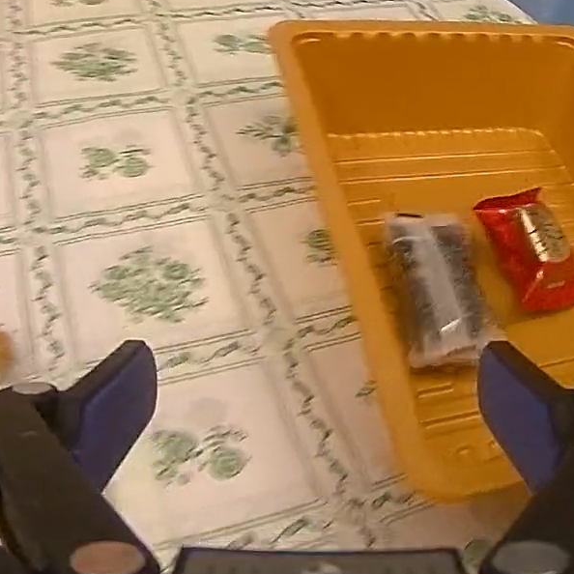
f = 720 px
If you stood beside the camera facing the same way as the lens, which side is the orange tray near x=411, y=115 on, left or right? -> Right.
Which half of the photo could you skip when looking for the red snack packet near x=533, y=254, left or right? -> Left.
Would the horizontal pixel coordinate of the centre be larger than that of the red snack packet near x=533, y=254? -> No.
